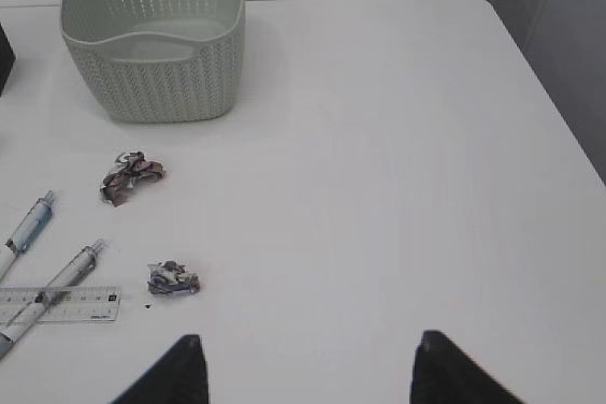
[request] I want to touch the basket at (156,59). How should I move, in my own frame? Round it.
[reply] left 0.12 m, up 0.03 m and forward 0.36 m
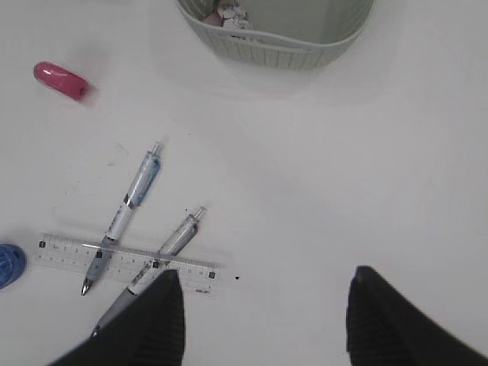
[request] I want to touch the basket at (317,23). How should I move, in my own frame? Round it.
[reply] right 0.06 m, up 0.05 m and forward 0.33 m
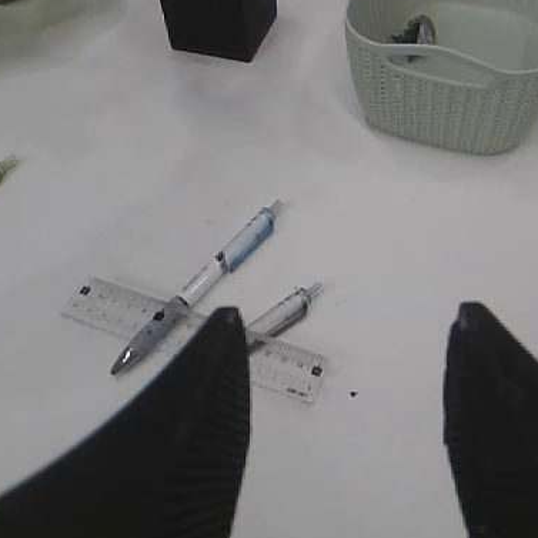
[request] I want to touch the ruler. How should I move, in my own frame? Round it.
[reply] left 0.03 m, down 0.19 m and forward 0.22 m
